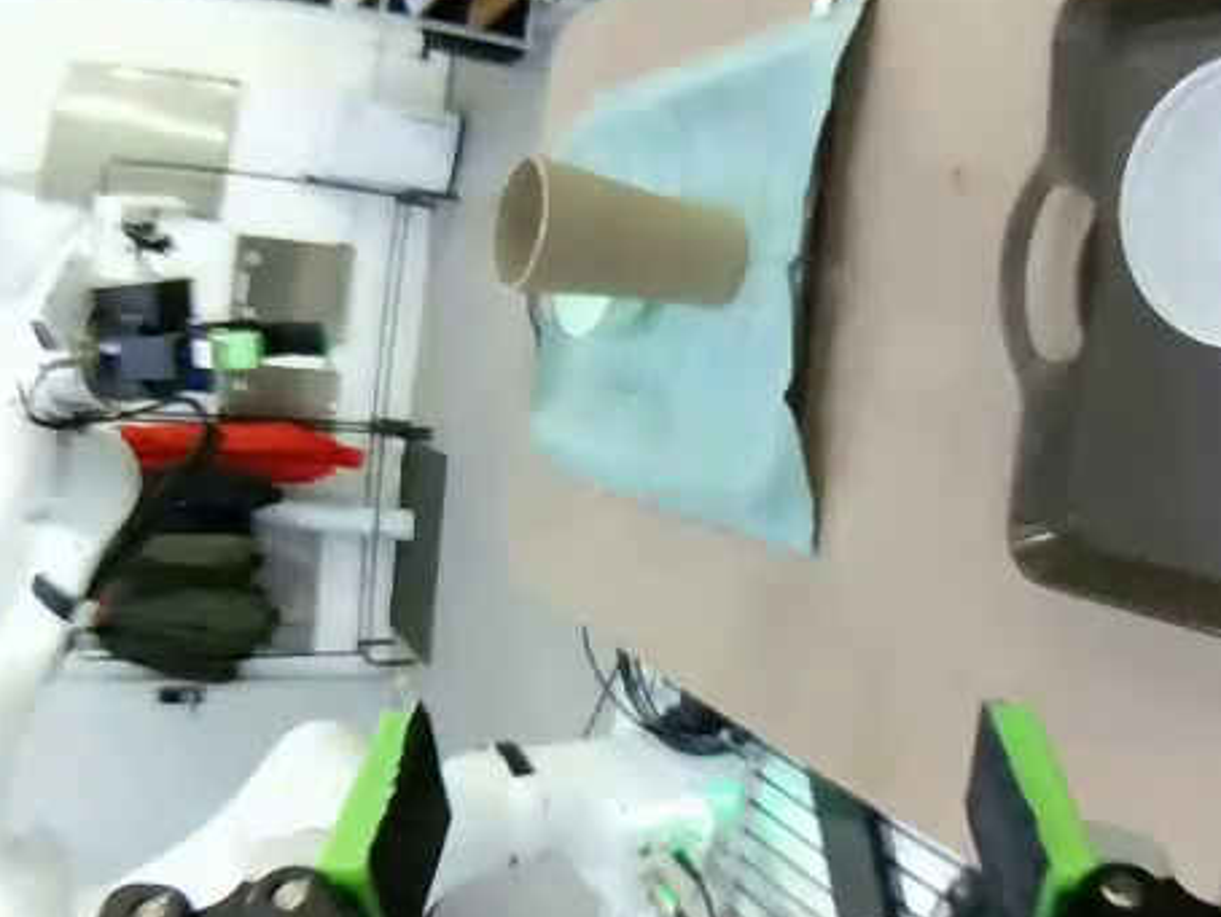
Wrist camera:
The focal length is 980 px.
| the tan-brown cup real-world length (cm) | 16.8 |
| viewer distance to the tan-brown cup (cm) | 56.8 |
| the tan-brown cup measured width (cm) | 7.2 |
